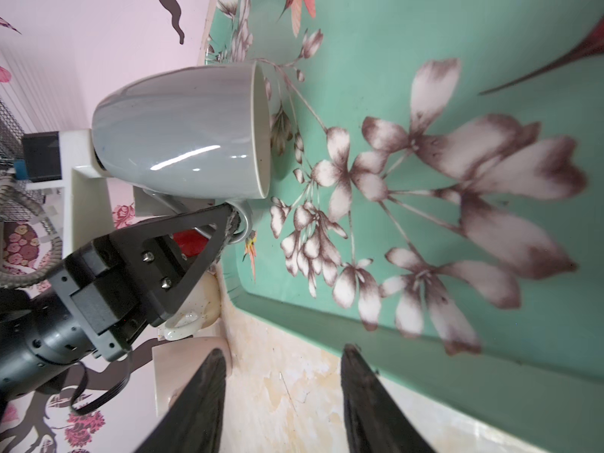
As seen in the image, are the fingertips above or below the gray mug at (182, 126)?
Below

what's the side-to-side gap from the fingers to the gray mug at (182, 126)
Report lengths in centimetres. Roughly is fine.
left: 6

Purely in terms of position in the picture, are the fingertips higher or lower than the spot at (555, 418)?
Higher

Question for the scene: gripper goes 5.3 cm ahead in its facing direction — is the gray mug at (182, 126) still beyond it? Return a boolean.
True

